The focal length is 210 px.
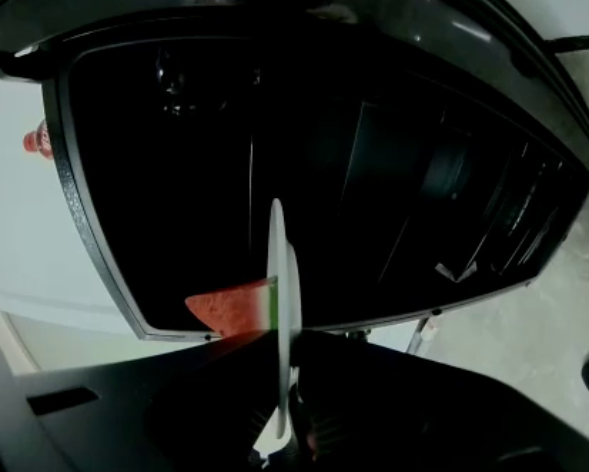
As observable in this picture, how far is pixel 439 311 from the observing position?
0.380m

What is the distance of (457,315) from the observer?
83.8cm

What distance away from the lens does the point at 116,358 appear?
78.7cm

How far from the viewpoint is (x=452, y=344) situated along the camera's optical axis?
0.846 meters

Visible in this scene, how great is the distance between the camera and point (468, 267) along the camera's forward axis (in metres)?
0.401

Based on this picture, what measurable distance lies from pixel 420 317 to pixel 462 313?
0.702 meters

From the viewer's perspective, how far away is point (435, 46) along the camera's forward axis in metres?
0.097

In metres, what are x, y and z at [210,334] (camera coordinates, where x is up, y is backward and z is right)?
(-0.145, -0.291, -0.123)

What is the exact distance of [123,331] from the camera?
28.07 inches

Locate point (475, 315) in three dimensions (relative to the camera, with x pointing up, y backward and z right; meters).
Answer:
(-0.354, -0.747, 0.782)

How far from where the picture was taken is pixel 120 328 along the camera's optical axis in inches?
27.77

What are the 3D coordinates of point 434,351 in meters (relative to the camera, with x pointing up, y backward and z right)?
(-0.615, -0.949, 0.732)

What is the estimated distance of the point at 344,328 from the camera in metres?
0.333
